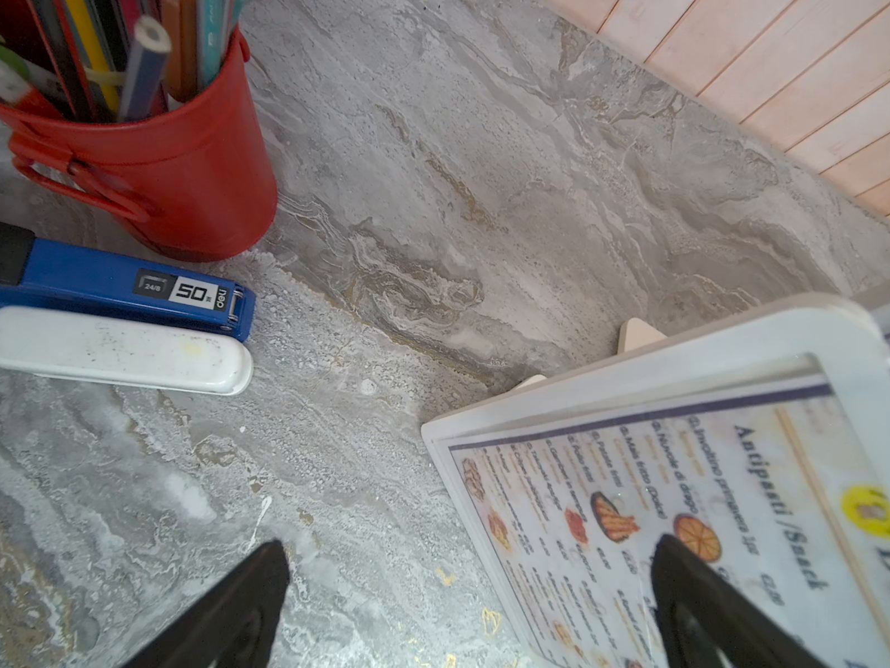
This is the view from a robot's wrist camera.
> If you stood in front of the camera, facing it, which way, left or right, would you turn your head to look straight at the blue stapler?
right
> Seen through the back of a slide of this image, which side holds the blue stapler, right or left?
right
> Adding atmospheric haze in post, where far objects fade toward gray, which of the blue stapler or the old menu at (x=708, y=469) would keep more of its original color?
the old menu
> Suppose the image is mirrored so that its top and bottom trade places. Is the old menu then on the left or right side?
right
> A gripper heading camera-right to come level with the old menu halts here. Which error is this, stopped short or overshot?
stopped short
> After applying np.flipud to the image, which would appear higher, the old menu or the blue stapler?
the old menu
